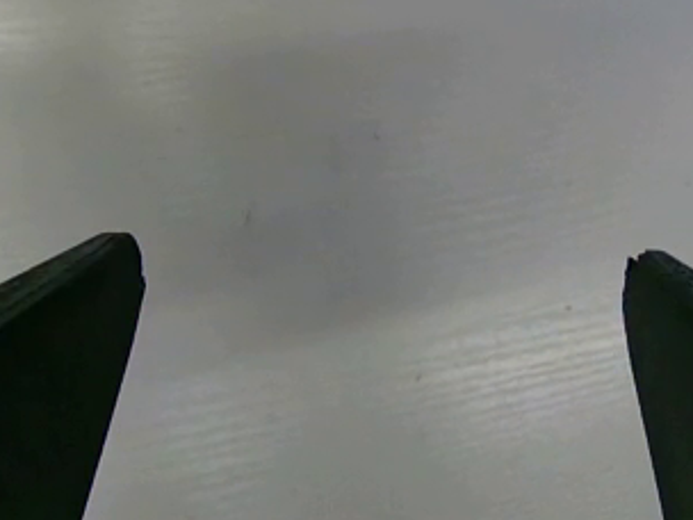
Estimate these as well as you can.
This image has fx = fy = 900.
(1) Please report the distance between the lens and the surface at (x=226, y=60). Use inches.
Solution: It's roughly 11.1 in from the lens.
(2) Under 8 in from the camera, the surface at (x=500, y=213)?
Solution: no
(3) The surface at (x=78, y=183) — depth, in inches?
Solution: Its depth is about 11.0 in.
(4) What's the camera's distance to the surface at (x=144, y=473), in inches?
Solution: Somewhere near 12.1 in.
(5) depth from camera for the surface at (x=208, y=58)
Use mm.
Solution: About 281 mm from the camera.
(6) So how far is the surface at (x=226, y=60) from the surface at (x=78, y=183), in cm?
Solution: It comes to 5.9 cm.
